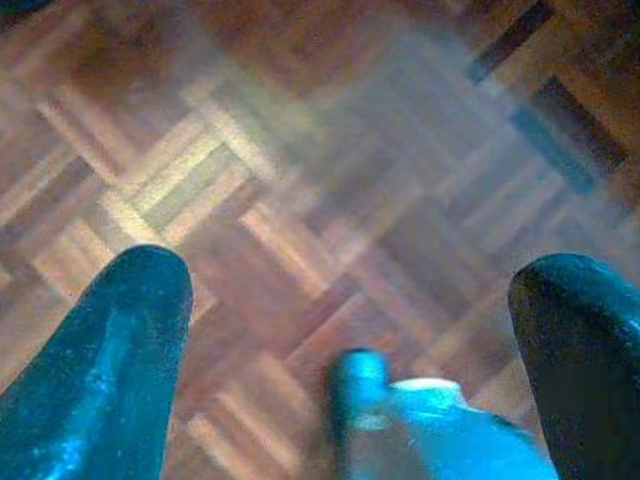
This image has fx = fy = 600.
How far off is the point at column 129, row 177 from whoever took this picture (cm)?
The point at column 129, row 177 sits about 67.8 centimetres away.

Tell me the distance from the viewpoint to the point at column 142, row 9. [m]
Estimated at 0.684 metres.

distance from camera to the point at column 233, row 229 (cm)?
Its depth is about 66.7 centimetres.

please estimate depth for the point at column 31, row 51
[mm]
685 millimetres, roughly.

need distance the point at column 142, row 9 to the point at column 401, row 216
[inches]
15.3 inches or so.

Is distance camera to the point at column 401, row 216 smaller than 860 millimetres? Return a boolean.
True

